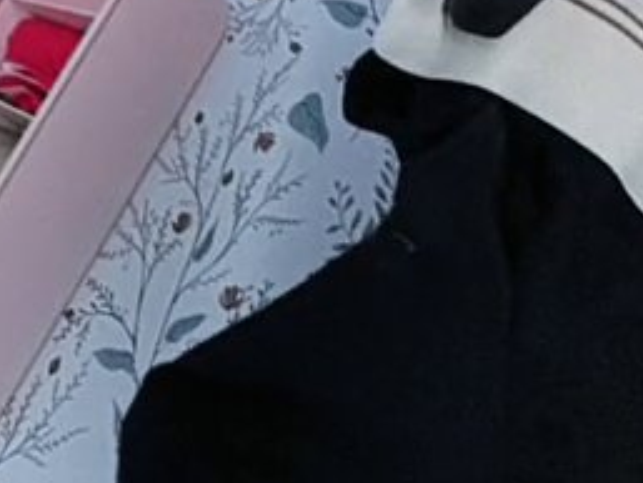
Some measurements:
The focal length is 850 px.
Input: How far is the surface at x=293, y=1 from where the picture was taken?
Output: The surface at x=293, y=1 is at a depth of 43.0 cm.
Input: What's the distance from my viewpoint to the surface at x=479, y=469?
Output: The camera is separated from the surface at x=479, y=469 by 25.6 cm.
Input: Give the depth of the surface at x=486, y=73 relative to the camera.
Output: From the viewpoint of this photo, the surface at x=486, y=73 is 17.8 cm away.
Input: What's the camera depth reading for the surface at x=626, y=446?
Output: The range from the camera to the surface at x=626, y=446 is 25.2 cm.
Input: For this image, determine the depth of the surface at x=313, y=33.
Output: From the viewpoint of this photo, the surface at x=313, y=33 is 41.5 cm away.
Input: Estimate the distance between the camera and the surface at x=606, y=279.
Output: The estimated depth of the surface at x=606, y=279 from the camera is 26.3 cm.
